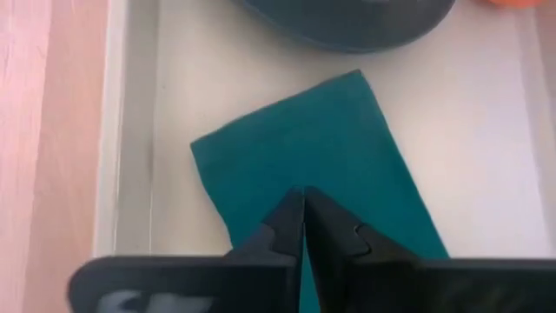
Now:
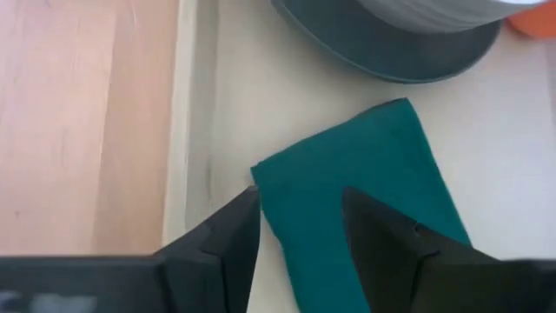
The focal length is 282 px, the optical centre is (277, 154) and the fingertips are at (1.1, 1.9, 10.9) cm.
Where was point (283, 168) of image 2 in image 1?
[226, 143]
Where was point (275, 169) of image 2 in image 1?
[218, 144]
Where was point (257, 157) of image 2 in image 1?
[200, 133]
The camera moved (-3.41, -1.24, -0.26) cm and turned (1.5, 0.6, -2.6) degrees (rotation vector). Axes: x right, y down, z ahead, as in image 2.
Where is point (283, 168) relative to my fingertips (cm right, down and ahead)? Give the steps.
Match in image 1: (226, 143)
Lens distortion: small
Corrected for the turn = (226, 143) rotated by (-1.5, -0.6, 2.6) degrees = (223, 148)
Parallax in x = 223 - 283 = -60 px
Pixels from centre = 223 - 277 = -54 px
Depth = (focal length * move right - pixels from centre * move ahead) / parallax = (282 * (-3.41) - (-54) * (-0.26)) / (-60) = (-961.62 - 14.04) / (-60) = -975.66 / (-60) = 16.3 cm
Right of the camera = (x - centre x) * depth / focal length = (283 - 277) * 16.3 / 282 = 0.3 cm
Down from the camera = (y - centre y) * depth / focal length = (168 - 154) * 16.3 / 282 = 0.8 cm
From the fingertips = (right, down, depth) - fingertips = (0.3, 0.8, 16.3) - (1.1, 1.9, 10.9) = (-0.8, -1.1, 5.4) cm
Between the fingers? no
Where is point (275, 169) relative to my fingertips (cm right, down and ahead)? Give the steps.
Match in image 1: (218, 144)
Lens distortion: small
Corrected for the turn = (218, 144) rotated by (-1.5, -0.6, 2.6) degrees = (215, 149)
Parallax in x = 215 - 275 = -60 px
Pixels from centre = 215 - 277 = -62 px
Depth = (focal length * move right - pixels from centre * move ahead) / parallax = (282 * (-3.41) - (-62) * (-0.26)) / (-60) = (-961.62 - 16.12) / (-60) = -977.74 / (-60) = 16.3 cm
Right of the camera = (x - centre x) * depth / focal length = (275 - 277) * 16.3 / 282 = -0.1 cm
Down from the camera = (y - centre y) * depth / focal length = (169 - 154) * 16.3 / 282 = 0.9 cm
From the fingertips = (right, down, depth) - fingertips = (-0.1, 0.9, 16.3) - (1.1, 1.9, 10.9) = (-1.2, -1.0, 5.4) cm
Between the fingers? no
